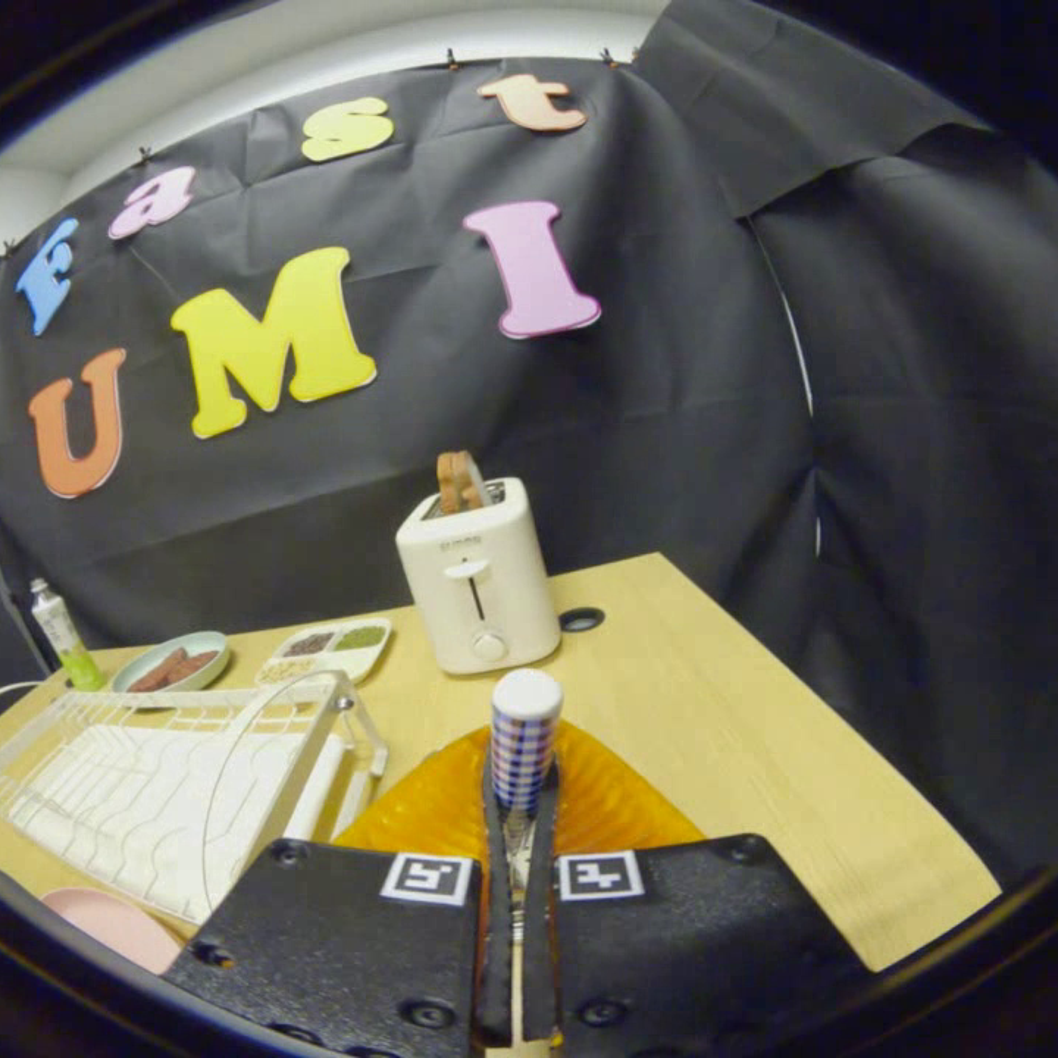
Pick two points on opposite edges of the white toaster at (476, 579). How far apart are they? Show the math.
True size ≈ 11.8 cm
Edges: (413, 595), (543, 563)
Apparent size = √((543 − 413)² + (595 − 563)²) = 134 px
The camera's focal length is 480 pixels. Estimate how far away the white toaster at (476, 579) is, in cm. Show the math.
Depth = focal length × true size / apparent size = 480 × 11.8 / 134 = 42.3 cm
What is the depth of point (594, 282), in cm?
64.9
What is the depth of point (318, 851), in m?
0.06
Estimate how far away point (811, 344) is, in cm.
61.3
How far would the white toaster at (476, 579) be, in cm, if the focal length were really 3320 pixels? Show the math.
Depth = focal length × true size / apparent size = 3320 × 11.8 / 134 = 292.4 cm
